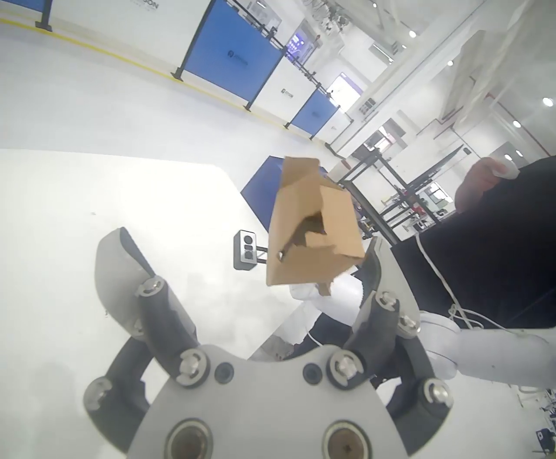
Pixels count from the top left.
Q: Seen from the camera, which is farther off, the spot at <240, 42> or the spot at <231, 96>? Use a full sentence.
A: Depth comparison of the spot at <240, 42> and the spot at <231, 96>: the farther is the spot at <231, 96>.
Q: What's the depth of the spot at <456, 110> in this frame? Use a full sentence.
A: The camera's distance to the spot at <456, 110> comes out to 5.46 m.
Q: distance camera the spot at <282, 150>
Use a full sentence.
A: The spot at <282, 150> is at a depth of 3.83 m.
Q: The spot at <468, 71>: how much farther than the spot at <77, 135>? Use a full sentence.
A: How much farther the spot at <468, 71> is than the spot at <77, 135> from the camera: 3.43 m.
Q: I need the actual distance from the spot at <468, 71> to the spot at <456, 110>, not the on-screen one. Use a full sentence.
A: The straight-line distance between the spot at <468, 71> and the spot at <456, 110> is 0.99 m.
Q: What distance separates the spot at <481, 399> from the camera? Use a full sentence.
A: Relative to the camera, the spot at <481, 399> sits at a depth of 2.58 m.
